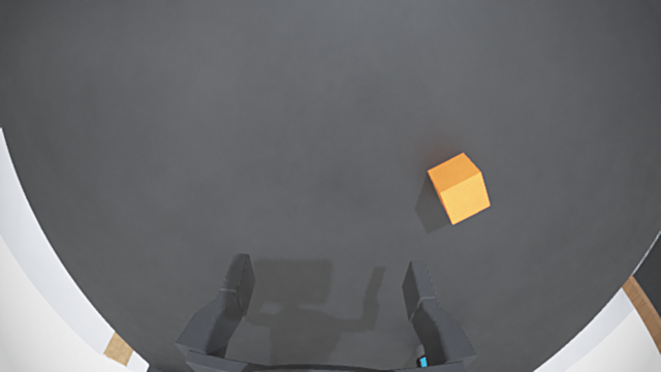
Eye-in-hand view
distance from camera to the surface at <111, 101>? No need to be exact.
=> 14 cm
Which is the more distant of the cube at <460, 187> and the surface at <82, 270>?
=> the surface at <82, 270>
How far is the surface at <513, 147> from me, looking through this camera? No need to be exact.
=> 14 cm
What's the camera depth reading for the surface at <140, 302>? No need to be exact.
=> 27 cm
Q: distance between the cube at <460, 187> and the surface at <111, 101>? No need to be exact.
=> 23 cm
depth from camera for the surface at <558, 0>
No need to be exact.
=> 9 cm
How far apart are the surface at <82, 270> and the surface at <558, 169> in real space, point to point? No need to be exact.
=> 57 cm
